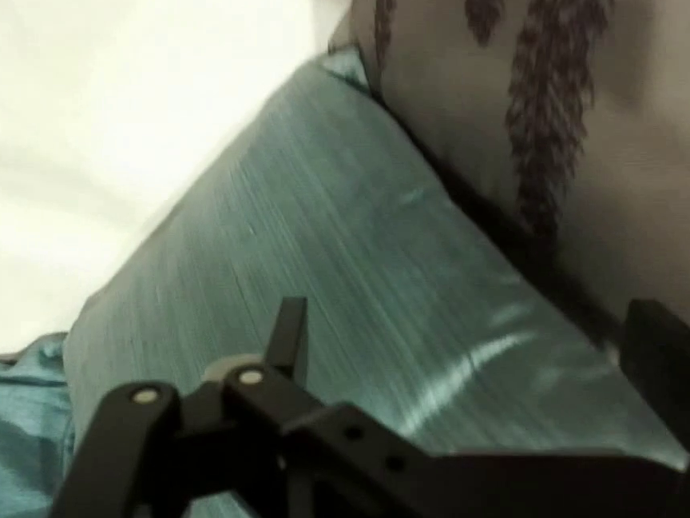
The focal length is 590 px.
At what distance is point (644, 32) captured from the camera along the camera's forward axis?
0.834 ft

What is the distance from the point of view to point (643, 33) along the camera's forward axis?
255mm

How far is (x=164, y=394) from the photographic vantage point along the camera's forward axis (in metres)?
0.108

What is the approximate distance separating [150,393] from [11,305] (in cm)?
45.4

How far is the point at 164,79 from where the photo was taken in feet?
1.420

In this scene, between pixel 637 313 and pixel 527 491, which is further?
pixel 637 313

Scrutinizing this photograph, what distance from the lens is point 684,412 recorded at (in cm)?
13.0

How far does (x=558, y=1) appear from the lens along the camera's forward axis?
27.7cm

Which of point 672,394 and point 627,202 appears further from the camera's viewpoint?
point 627,202

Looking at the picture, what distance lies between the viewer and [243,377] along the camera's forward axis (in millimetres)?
115

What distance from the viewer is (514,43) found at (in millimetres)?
302

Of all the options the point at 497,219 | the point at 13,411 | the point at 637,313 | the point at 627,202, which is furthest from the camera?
the point at 13,411

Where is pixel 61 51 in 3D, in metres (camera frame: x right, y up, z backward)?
(-0.199, 0.146, -0.414)

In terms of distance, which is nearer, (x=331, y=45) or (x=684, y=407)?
(x=684, y=407)

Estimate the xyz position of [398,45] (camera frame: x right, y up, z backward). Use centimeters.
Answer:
(3.4, 13.4, -36.9)

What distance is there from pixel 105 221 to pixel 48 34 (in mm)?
142

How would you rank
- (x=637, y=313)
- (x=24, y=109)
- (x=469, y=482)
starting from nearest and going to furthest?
(x=469, y=482), (x=637, y=313), (x=24, y=109)

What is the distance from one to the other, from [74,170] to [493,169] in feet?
1.027

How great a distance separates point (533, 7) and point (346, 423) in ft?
0.857

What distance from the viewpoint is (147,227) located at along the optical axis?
1.569ft

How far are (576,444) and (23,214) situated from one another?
431mm

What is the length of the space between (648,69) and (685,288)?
0.102 metres

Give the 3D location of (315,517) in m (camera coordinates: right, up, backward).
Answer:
(-0.005, -0.044, -0.100)
